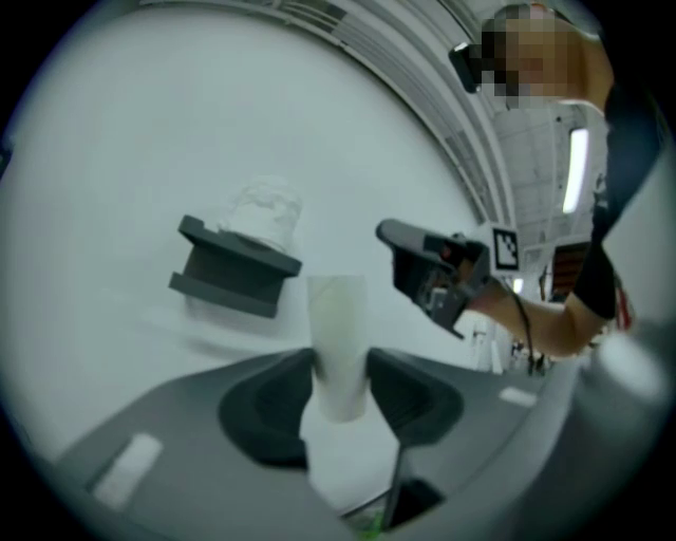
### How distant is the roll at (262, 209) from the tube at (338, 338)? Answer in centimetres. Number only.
18

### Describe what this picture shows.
A gripper holds a pale cylinder over a white surface with a dark grey holder and a whitish rounded object on it, while a person on the right holds another dark gripper device.

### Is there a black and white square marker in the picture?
Yes, there is a black and white square marker on the right side.

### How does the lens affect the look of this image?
The wide fisheye lens bends straight lines and leaves the corners dark.

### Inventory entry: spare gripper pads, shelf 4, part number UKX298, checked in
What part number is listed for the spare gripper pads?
The part number listed is UKX298.

